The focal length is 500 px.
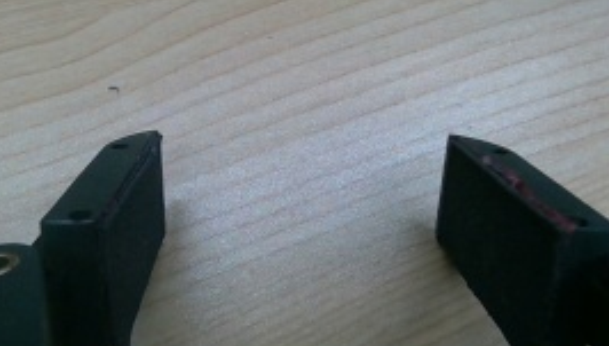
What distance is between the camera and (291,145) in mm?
124

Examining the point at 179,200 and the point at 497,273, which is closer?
the point at 497,273

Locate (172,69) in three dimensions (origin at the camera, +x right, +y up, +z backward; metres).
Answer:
(-0.035, 0.028, -0.129)

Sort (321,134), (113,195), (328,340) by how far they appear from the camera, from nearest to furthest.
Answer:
(113,195), (328,340), (321,134)

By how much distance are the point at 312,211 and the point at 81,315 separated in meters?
0.062

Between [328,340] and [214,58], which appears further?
[214,58]

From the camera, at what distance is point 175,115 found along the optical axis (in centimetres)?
12.4

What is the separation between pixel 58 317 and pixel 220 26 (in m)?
0.096

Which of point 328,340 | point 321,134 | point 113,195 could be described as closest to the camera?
point 113,195

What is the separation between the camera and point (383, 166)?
124mm

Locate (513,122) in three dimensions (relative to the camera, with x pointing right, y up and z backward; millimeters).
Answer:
(53, 13, -133)

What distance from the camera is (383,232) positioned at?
0.383ft

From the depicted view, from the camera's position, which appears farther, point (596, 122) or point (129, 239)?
point (596, 122)

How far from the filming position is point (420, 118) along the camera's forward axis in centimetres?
13.1

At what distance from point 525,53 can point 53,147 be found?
129 mm

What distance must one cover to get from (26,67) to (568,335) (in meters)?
0.132

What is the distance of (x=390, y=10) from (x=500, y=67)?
3.4cm

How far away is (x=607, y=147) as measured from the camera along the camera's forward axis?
13.2cm

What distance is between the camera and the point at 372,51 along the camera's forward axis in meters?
0.139

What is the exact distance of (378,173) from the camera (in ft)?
0.403

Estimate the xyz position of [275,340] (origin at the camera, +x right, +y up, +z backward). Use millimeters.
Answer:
(-6, -34, -104)

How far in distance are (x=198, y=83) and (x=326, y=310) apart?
0.065m

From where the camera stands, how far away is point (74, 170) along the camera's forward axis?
0.375ft
